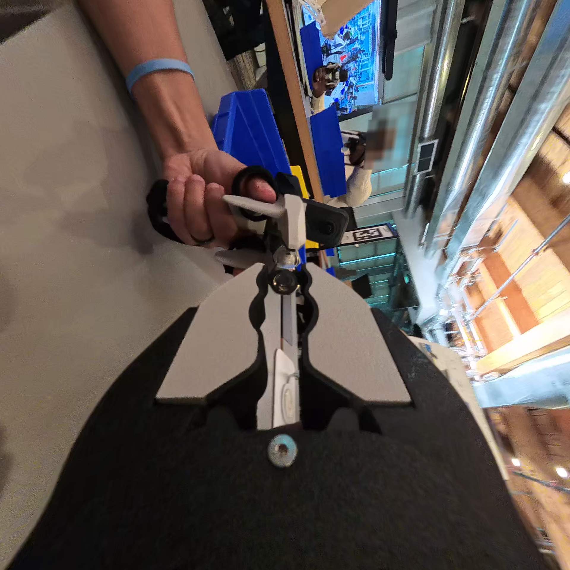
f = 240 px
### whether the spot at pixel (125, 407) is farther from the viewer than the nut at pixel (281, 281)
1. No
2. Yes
1. No

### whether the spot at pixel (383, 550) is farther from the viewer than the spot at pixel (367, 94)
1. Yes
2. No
2. No

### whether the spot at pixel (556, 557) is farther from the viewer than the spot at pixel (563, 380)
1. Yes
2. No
1. Yes

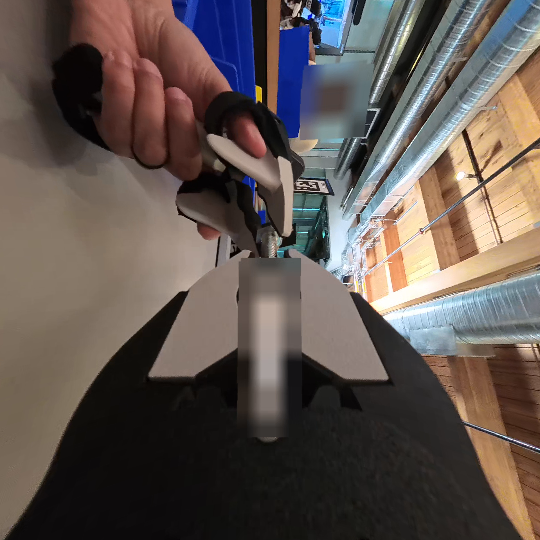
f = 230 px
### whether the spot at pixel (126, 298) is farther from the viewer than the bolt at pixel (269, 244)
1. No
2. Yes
2. Yes

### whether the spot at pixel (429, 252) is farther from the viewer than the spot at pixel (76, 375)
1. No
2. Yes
2. Yes

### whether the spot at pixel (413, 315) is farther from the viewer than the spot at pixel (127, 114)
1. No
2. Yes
2. Yes

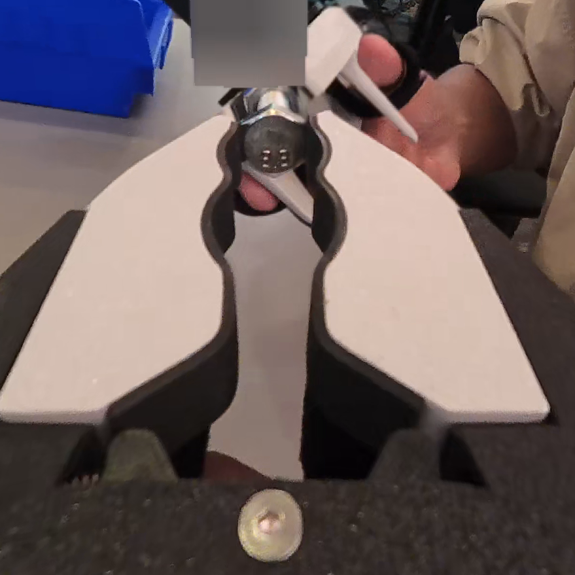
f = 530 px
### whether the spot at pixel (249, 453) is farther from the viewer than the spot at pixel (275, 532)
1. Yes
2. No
1. Yes

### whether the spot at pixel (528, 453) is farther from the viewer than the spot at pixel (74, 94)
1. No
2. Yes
1. No

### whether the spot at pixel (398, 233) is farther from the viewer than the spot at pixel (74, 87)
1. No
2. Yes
1. No

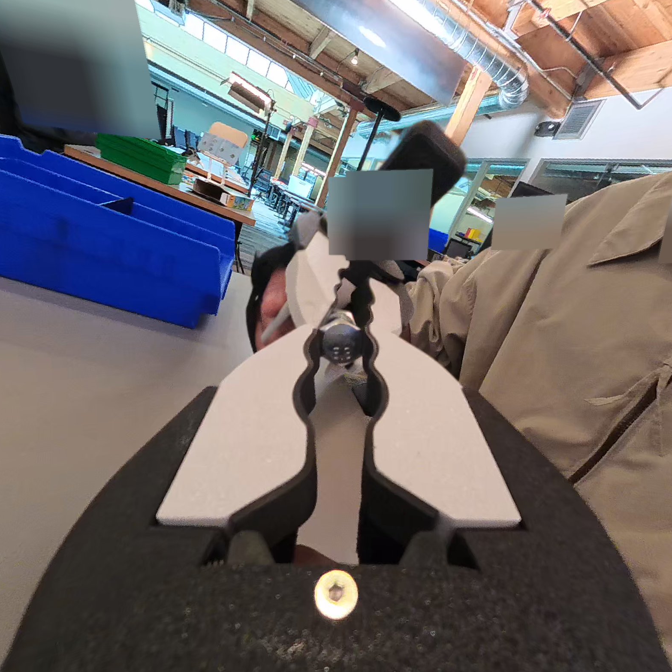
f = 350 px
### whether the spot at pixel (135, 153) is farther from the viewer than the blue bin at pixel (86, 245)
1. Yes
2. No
1. Yes

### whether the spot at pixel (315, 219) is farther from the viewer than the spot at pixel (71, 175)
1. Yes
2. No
2. No

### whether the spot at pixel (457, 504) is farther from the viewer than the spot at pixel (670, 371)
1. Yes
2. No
2. No

